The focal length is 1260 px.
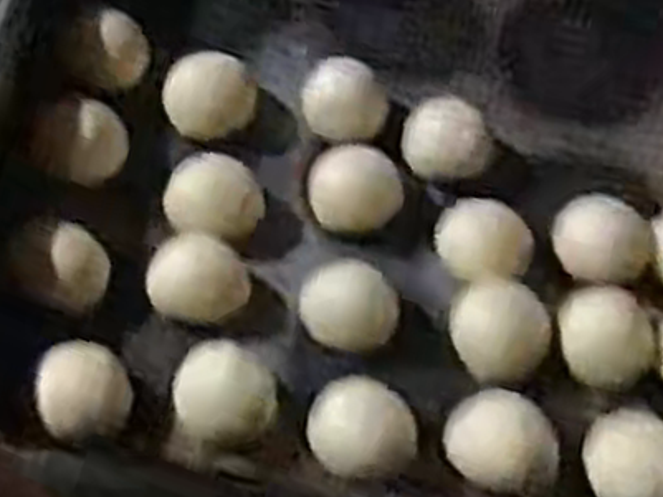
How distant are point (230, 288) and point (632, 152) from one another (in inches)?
9.84

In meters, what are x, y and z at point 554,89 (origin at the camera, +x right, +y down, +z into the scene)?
(0.143, -0.102, 0.818)

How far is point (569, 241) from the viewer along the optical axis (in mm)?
690

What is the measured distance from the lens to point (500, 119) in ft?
2.40

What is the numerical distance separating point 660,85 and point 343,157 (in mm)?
241

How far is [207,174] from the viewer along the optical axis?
0.64 metres

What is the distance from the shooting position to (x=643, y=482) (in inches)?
23.68

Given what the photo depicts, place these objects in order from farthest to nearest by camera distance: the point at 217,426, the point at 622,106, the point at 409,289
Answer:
the point at 622,106, the point at 409,289, the point at 217,426

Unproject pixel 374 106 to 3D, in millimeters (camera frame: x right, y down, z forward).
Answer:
(24, -78, 693)

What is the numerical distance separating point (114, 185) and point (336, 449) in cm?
18.0

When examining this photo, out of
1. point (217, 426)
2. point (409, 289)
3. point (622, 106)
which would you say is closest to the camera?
point (217, 426)

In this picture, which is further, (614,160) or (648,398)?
(614,160)

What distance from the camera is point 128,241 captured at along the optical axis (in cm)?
62.7

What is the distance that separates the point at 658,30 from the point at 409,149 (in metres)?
0.20

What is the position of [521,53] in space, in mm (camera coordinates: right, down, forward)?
(123, -127, 825)

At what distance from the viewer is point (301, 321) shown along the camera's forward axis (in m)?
0.63

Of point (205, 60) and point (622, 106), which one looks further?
point (622, 106)

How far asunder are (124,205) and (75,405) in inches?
4.48

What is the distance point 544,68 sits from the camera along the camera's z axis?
32.31 inches

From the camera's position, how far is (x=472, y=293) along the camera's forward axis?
0.65 m

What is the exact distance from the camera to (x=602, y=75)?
0.81m

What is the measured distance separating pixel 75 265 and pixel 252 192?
99 millimetres
